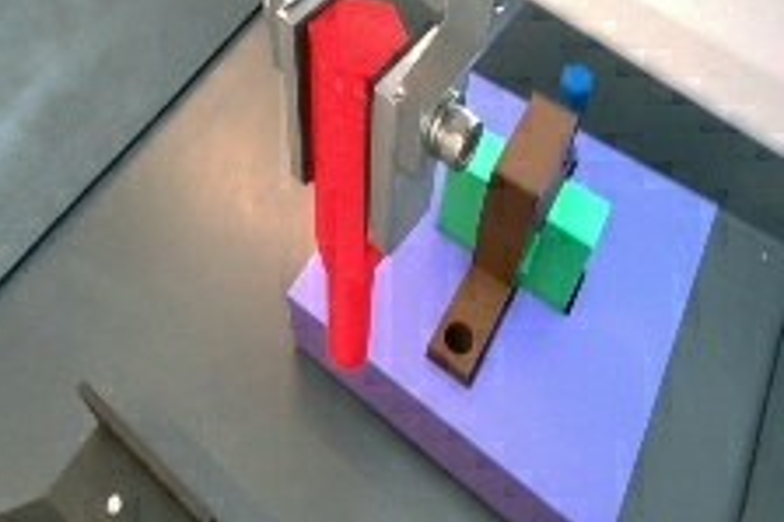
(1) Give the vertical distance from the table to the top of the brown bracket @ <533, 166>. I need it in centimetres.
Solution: Approx. 13 cm
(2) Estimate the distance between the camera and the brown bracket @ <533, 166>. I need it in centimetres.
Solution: Approx. 32 cm
